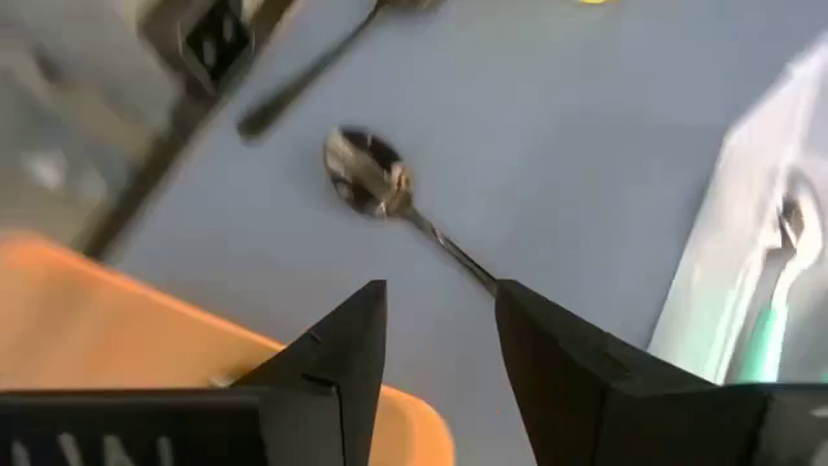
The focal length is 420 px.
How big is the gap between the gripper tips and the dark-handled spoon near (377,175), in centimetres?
13.2 cm
